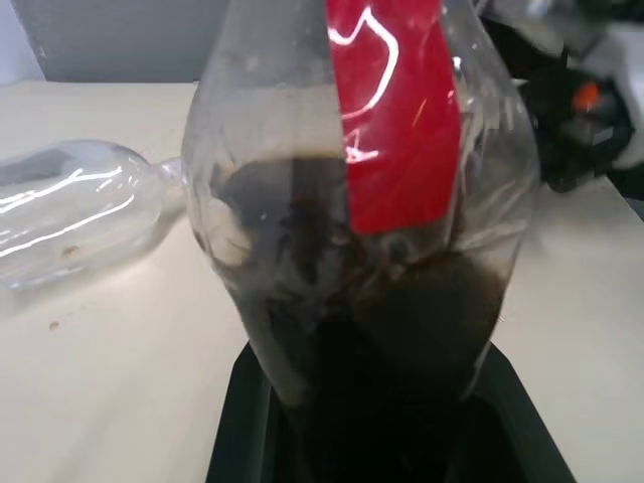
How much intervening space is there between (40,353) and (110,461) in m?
0.074

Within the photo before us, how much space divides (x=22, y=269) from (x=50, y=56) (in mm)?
605

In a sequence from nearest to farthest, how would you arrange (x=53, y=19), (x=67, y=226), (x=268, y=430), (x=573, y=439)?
(x=268, y=430) < (x=573, y=439) < (x=67, y=226) < (x=53, y=19)

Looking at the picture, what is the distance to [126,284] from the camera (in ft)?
0.713

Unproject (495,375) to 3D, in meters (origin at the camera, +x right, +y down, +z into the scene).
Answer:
(0.029, 0.023, 0.067)

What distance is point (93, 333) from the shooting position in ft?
0.625

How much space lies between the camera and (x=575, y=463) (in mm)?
135

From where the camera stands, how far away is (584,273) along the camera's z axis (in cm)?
21.0

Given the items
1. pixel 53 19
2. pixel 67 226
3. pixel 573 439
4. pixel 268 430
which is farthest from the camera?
pixel 53 19

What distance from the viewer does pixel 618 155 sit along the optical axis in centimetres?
18.1

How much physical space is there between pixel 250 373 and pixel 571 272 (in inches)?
8.07

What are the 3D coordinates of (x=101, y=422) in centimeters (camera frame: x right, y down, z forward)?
(-8.6, 7.0, 15.2)

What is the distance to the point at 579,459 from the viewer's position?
0.446 feet

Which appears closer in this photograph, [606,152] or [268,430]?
[268,430]

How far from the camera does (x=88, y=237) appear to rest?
0.214 metres

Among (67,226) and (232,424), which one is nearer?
(232,424)

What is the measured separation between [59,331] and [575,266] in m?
0.269

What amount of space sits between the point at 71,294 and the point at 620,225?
32.5cm

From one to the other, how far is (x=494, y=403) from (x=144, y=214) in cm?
20.8

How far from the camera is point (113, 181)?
0.695ft

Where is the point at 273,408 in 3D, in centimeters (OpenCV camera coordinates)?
(-0.7, 2.6, 6.1)

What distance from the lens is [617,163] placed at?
0.185 meters

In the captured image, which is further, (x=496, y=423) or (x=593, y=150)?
(x=593, y=150)
